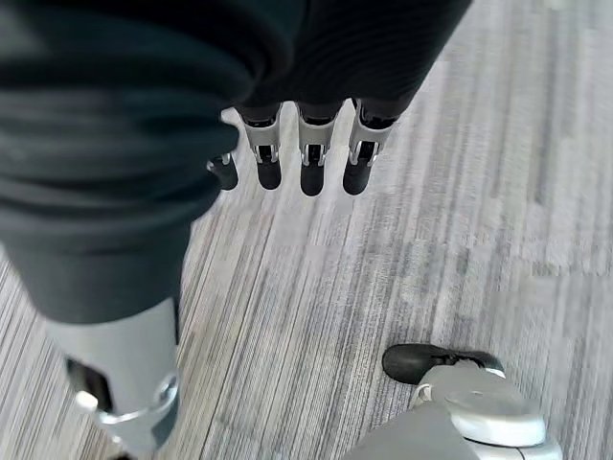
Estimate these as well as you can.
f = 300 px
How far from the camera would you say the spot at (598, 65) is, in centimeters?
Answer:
~54.3 centimeters
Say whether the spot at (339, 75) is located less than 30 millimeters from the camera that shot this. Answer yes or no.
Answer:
No
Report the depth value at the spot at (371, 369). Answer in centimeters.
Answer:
~55.6 centimeters
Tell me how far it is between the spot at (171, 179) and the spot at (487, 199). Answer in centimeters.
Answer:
~63.9 centimeters
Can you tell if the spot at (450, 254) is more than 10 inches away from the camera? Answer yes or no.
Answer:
Yes
